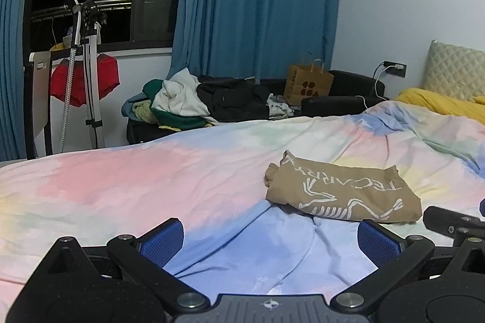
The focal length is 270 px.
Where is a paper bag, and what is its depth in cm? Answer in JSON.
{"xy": [305, 80], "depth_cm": 186.4}
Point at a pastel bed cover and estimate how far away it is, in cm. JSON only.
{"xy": [243, 245], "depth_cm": 39.8}
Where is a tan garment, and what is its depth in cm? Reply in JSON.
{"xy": [320, 189], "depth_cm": 52.7}
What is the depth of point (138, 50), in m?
1.49
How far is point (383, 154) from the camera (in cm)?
79.4
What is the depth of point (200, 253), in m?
0.36
